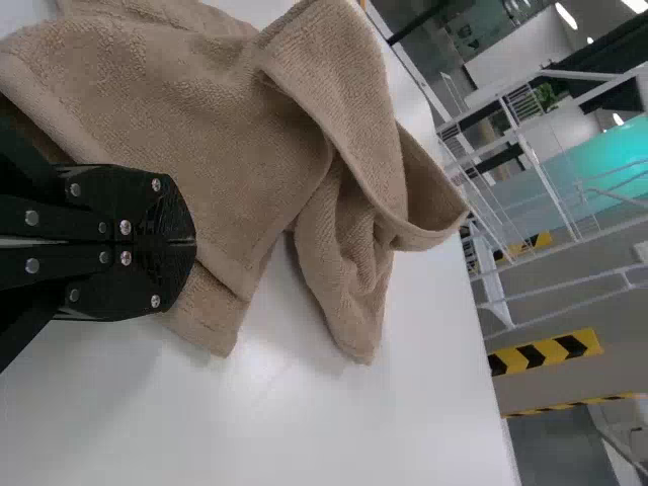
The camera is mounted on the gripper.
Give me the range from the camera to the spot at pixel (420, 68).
Somewhere near 227.3 inches.
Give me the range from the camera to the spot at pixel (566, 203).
Somewhere near 85.6 inches.
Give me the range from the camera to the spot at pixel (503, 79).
Somewhere near 379.1 inches.
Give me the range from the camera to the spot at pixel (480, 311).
Somewhere near 87.7 inches.
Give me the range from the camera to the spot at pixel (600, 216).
Somewhere near 83.3 inches.
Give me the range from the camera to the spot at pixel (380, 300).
Somewhere near 12.5 inches.
